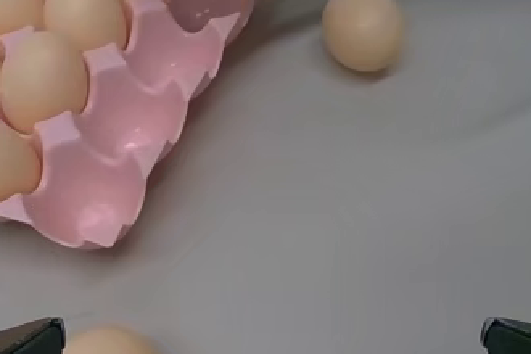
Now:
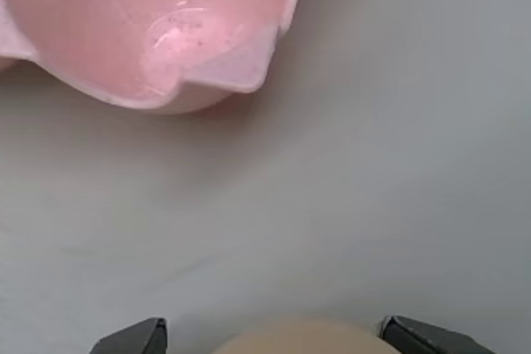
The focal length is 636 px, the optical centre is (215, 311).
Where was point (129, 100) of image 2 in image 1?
[67, 243]
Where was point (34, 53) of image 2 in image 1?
[30, 222]
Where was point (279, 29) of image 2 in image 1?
[124, 224]
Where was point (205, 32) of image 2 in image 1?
[105, 216]
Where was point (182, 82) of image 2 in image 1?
[86, 240]
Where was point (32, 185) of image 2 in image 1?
[19, 272]
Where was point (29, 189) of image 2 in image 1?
[18, 273]
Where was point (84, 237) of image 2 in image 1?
[39, 296]
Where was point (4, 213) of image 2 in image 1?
[4, 282]
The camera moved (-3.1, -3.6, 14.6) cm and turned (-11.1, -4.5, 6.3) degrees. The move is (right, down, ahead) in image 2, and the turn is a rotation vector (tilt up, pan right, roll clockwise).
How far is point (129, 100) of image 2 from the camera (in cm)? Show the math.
Match in image 1: (67, 243)
Lens distortion: small
Corrected for the turn = (67, 243) rotated by (11.1, 4.5, -6.3) degrees = (101, 131)
Shift in y = 131 - 100 = 31 px
Pixels from centre = 131 - 311 = -180 px
Depth = (focal length × move down - pixels from centre × move ahead) / shift = (636 × (-3.6) - (-180) × 14.6) / 31 = (-2289.6 - (-2628)) / 31 = 338.4 / 31 = 10.9 cm
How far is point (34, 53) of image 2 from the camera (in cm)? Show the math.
Match in image 1: (30, 222)
Lens distortion: small
Corrected for the turn = (30, 222) rotated by (11.1, 4.5, -6.3) degrees = (61, 114)
Shift in y = 114 - 53 = 61 px
Pixels from centre = 114 - 311 = -197 px
Depth = (focal length × move down - pixels from centre × move ahead) / shift = (636 × (-3.6) - (-197) × 14.6) / 61 = (-2289.6 - (-2876.2)) / 61 = 586.6 / 61 = 9.6 cm
